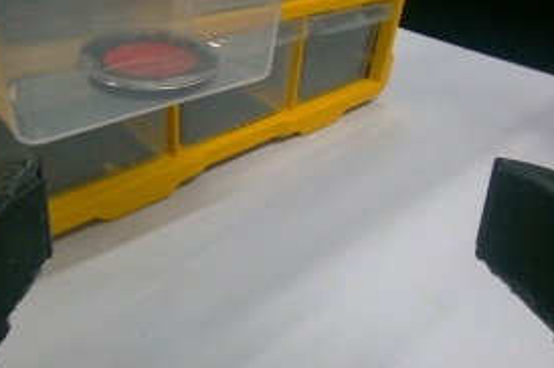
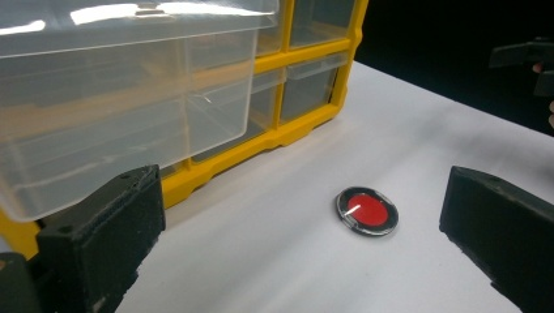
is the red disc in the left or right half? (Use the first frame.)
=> left
